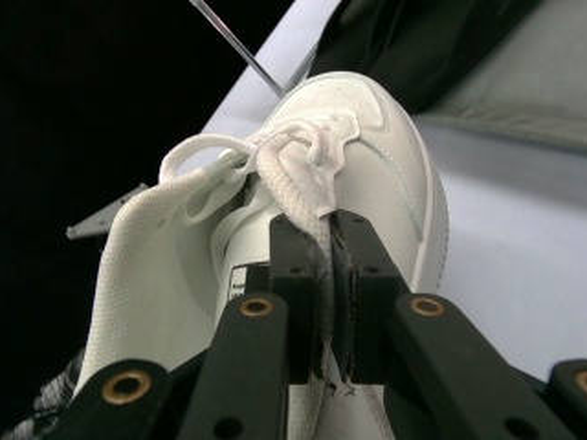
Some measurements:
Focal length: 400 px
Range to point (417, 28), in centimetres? 39.5
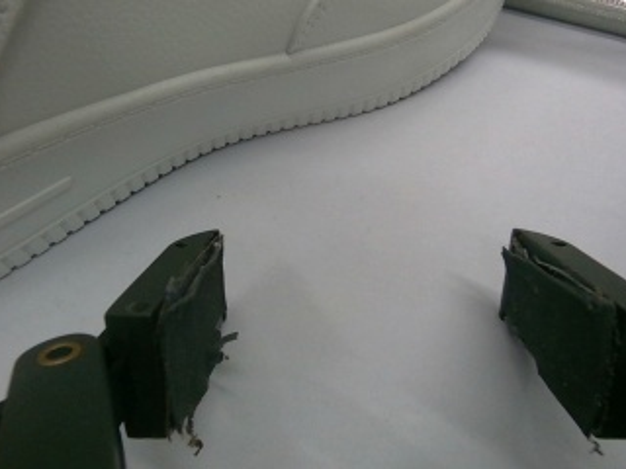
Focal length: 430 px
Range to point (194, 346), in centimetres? 7.5
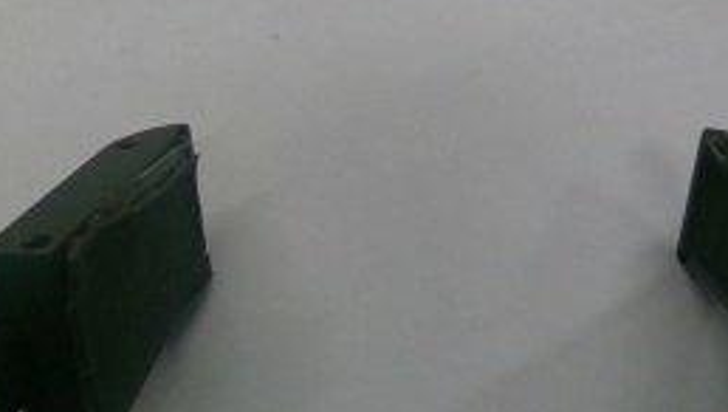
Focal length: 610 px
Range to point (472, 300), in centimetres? 10.0
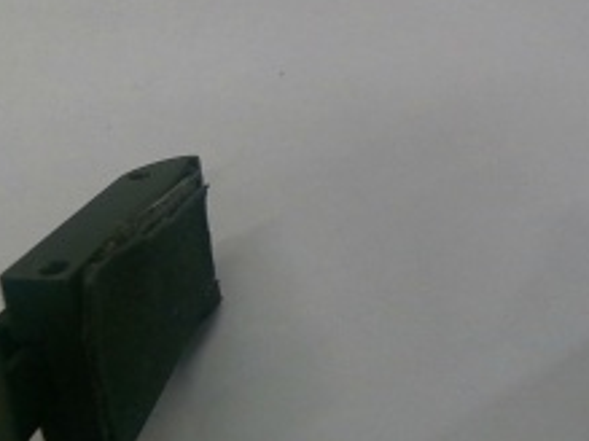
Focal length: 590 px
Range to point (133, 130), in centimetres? 13.1
